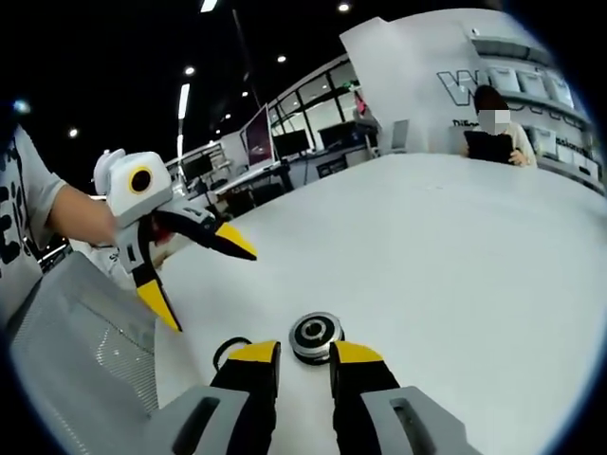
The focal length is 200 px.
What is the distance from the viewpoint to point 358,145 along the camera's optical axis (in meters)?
1.974

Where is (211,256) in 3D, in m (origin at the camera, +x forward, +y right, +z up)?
(0.388, -0.197, -0.029)

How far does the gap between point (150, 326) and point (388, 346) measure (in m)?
0.338

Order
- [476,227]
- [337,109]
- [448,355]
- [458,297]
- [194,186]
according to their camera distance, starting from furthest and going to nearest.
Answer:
1. [194,186]
2. [337,109]
3. [476,227]
4. [458,297]
5. [448,355]

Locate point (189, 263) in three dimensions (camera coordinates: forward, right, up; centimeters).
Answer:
(39.3, -25.7, -4.6)

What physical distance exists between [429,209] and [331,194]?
27.5 cm

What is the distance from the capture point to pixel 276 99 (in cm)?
311.2

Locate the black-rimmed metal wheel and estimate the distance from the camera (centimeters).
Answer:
[315, 332], 14.3 centimeters

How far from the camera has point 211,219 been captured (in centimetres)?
19.6

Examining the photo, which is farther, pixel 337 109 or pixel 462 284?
pixel 337 109

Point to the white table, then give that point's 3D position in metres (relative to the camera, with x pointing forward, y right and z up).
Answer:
(427, 246), at (0.217, 0.152, -0.006)

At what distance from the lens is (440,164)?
0.557 metres

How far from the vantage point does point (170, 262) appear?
1.466ft

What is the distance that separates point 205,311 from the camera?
0.229 meters

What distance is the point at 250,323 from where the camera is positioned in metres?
0.193

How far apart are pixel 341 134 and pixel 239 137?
103.29 inches

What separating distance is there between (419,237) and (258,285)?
0.224 m

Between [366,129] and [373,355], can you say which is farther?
[366,129]

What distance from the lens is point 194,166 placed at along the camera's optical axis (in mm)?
2668
